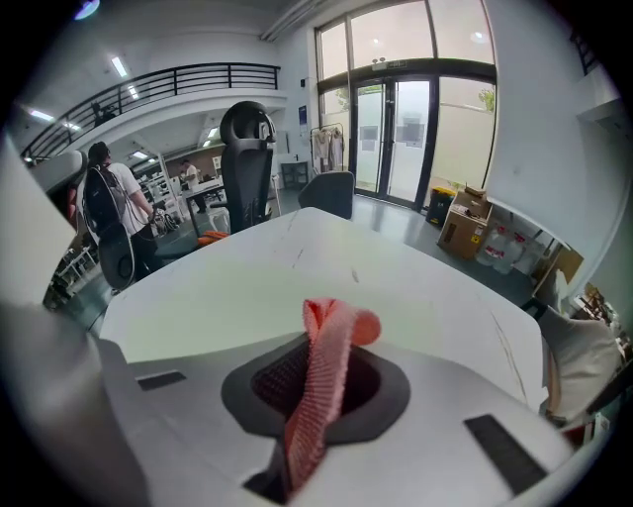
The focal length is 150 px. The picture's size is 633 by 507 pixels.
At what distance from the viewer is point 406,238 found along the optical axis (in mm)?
1848

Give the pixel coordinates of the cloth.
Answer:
[326, 362]

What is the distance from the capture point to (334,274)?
0.834 ft

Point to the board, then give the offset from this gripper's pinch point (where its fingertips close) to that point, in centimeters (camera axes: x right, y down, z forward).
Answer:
(218, 298), offset (-16.4, 1.5, 11.2)

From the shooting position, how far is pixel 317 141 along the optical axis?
2.893 m

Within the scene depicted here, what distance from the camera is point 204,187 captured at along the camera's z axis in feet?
4.789

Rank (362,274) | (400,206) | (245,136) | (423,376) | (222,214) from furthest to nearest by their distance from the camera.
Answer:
(400,206), (222,214), (245,136), (362,274), (423,376)

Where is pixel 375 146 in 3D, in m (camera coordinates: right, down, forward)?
(1.087, -2.207, 2.448)

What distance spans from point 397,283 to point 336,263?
0.365 feet

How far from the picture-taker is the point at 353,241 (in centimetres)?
33.2

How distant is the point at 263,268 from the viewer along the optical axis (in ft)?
0.896

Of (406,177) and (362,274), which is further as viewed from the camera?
(406,177)

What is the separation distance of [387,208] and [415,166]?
93.7 centimetres

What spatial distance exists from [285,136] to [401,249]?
488.0 centimetres

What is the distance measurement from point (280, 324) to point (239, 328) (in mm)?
58

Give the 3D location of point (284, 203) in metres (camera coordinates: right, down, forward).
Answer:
(-0.772, -1.175, 3.071)

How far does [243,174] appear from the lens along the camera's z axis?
1.437 ft

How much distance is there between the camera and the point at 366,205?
9.264ft

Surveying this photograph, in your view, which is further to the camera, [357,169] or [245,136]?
[357,169]
